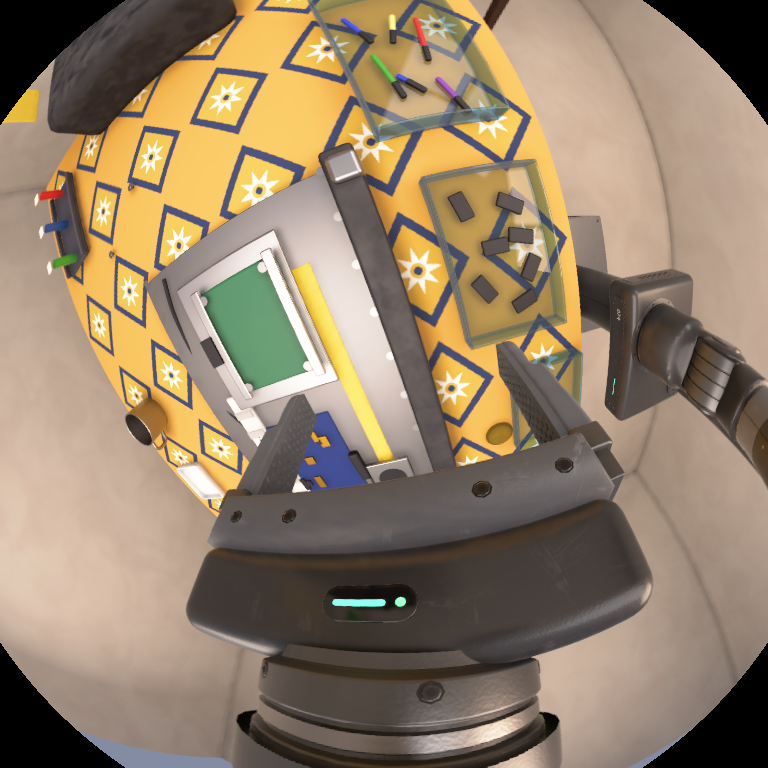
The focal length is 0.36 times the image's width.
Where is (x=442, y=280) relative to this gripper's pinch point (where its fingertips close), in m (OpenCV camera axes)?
(0.092, -0.179, 0.298)

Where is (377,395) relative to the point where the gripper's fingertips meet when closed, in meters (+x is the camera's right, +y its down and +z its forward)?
(-0.022, 0.023, 0.394)

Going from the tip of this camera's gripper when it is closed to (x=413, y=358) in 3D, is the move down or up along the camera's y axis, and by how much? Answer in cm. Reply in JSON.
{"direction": "up", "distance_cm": 4.3}

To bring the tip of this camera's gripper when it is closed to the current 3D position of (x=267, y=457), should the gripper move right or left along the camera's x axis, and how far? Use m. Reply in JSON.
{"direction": "left", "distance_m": 0.061}

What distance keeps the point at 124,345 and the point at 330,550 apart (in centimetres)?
83.7

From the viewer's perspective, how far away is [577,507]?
4.5 cm

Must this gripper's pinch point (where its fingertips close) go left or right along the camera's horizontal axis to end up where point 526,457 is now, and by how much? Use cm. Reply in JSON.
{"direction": "right", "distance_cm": 2.6}

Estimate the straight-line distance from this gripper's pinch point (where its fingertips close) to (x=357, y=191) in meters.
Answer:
0.334

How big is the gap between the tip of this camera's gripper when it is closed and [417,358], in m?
0.317

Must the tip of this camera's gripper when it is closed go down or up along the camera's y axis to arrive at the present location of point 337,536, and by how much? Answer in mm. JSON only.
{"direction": "down", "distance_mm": 36}

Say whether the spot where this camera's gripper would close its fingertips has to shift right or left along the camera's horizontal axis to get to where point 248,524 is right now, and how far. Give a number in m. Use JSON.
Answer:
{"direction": "left", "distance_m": 0.048}

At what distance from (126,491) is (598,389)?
3277 mm

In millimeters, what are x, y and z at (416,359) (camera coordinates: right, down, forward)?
(55, -41, 466)

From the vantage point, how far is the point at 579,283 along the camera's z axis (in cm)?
63.7

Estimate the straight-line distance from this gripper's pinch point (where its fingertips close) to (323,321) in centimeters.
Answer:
35.4

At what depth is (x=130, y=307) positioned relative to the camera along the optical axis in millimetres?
466

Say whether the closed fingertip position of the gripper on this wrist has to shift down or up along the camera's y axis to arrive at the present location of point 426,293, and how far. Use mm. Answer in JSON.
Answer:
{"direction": "up", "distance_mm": 158}

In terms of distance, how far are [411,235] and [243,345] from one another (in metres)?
0.357

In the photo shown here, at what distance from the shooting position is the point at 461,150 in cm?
33.5

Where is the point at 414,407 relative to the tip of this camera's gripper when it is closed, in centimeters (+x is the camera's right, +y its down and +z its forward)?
(4.8, 4.4, 35.9)
